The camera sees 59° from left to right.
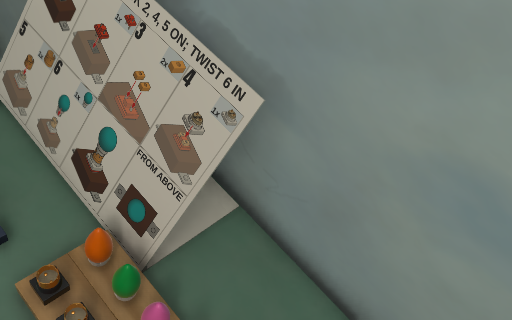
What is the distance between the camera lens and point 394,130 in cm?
47.9

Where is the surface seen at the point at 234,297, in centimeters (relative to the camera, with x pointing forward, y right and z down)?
(64.2, -3.0, 19.5)

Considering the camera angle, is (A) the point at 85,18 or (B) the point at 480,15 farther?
(A) the point at 85,18

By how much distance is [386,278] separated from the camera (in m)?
0.588

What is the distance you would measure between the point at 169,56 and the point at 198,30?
85mm

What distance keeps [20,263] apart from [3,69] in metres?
0.332

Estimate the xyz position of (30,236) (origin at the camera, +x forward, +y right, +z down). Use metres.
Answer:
(0.622, -0.310, 0.105)

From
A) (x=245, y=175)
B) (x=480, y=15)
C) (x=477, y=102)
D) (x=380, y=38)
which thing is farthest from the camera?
(x=245, y=175)

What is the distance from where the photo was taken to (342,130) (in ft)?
1.741

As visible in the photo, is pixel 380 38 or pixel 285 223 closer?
pixel 380 38

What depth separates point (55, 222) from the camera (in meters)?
0.643

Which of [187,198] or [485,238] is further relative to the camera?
[187,198]

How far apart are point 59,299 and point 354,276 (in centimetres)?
38.8

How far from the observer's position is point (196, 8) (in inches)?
24.41

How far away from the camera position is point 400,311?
1.960 feet

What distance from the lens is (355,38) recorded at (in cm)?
46.4

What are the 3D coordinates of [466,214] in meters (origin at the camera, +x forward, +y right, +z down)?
(0.462, 0.215, 0.056)

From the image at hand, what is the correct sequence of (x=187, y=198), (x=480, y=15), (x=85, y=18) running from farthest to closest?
(x=85, y=18) → (x=187, y=198) → (x=480, y=15)

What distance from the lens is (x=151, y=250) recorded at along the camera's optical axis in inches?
24.05

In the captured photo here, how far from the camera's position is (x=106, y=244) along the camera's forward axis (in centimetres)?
56.3

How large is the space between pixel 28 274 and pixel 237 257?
28.4cm

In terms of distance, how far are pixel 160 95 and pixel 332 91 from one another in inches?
8.76

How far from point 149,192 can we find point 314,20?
1.004ft
